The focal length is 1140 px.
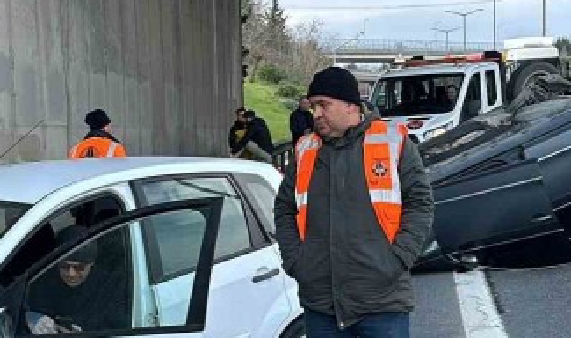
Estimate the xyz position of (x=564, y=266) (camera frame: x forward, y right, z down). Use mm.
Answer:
(11063, 2695, 944)

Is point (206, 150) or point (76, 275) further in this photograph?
point (206, 150)

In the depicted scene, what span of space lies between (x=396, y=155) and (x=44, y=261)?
148cm

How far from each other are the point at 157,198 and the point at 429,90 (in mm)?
13497

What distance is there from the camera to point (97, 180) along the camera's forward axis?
5219 millimetres

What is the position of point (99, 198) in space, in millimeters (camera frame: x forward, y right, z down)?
(5183, -846, 132)

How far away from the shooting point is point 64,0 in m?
15.4

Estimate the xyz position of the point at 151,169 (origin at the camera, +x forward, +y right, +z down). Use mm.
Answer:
(5489, -641, 5)

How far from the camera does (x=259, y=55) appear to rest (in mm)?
74563

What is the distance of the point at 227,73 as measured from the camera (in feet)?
97.8

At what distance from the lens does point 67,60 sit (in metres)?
15.3

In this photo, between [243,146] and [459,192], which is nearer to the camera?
[459,192]

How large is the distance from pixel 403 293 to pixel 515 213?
611 cm

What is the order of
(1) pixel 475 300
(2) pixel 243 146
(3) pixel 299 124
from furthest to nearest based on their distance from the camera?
(2) pixel 243 146 > (3) pixel 299 124 > (1) pixel 475 300

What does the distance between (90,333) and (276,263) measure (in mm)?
1563

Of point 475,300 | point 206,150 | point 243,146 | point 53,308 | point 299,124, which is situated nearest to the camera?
point 53,308

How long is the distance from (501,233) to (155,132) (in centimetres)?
1115

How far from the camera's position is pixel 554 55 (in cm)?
2731

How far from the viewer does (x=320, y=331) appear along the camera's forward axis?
4731mm

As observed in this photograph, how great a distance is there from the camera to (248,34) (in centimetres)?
7571

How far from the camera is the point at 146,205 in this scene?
532cm

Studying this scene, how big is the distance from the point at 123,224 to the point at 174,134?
704 inches

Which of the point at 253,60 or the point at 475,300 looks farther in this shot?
the point at 253,60
